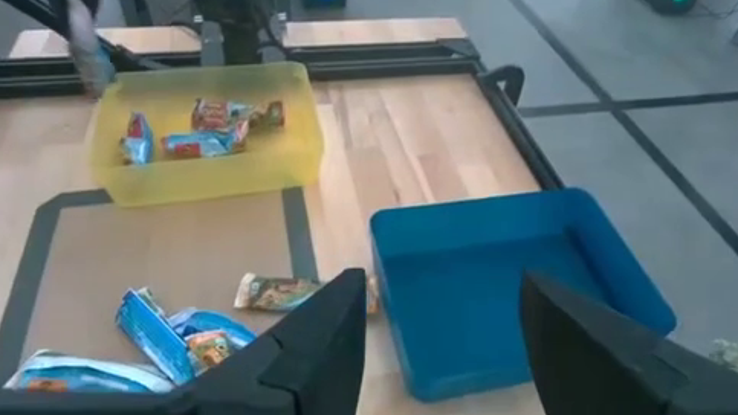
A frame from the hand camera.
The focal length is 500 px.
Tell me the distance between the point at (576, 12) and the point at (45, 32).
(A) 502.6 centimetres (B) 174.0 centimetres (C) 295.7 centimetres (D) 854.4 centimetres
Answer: C
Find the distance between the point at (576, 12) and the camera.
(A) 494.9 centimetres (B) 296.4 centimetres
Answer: B
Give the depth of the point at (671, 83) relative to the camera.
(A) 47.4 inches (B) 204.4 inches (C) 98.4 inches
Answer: C
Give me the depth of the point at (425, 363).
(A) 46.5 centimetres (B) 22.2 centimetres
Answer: A
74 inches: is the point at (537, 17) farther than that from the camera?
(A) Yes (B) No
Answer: A
